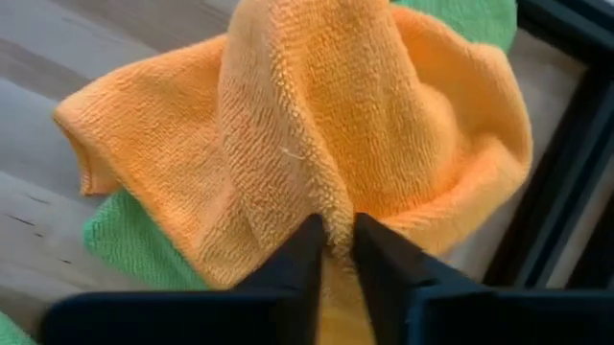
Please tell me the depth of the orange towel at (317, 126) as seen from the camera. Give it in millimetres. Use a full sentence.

In camera coordinates, the orange towel at (317, 126) has a depth of 105 mm.

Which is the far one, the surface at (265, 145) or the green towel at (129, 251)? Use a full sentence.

Measured from the camera, the farther of the surface at (265, 145) and the green towel at (129, 251) is the green towel at (129, 251).

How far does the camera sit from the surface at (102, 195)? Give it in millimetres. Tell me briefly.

The depth of the surface at (102, 195) is 163 mm.

